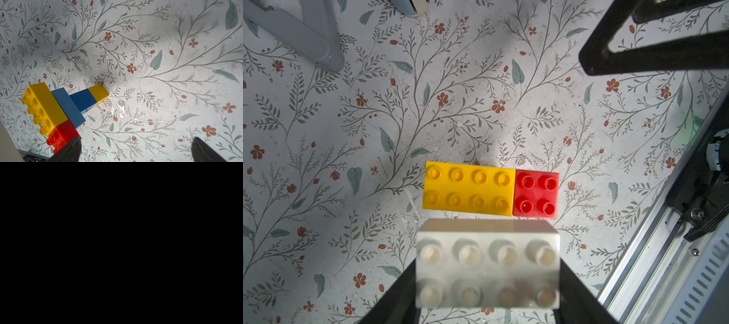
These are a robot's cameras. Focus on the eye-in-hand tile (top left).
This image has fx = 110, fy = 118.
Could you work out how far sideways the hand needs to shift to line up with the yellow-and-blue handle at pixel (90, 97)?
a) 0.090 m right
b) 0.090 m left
b

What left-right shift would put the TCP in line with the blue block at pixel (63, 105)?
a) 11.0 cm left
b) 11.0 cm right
a

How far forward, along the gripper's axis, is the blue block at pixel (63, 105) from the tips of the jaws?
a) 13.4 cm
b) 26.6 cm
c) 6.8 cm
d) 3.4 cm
c

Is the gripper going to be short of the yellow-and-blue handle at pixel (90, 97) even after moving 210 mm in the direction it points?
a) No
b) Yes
a

